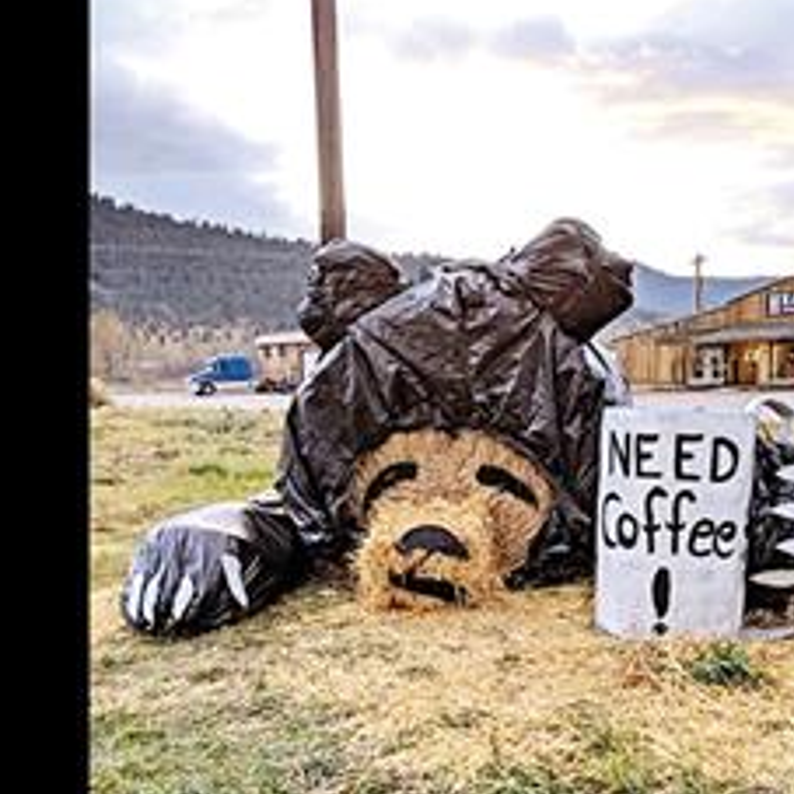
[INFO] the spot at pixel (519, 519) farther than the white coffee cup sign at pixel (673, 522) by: 0.80 metres
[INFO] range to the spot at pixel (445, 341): 5.58 metres
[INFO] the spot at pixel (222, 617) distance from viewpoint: 5.27 metres
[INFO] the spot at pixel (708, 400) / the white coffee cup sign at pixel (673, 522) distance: 0.49 metres
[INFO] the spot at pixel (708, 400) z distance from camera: 4.87 metres
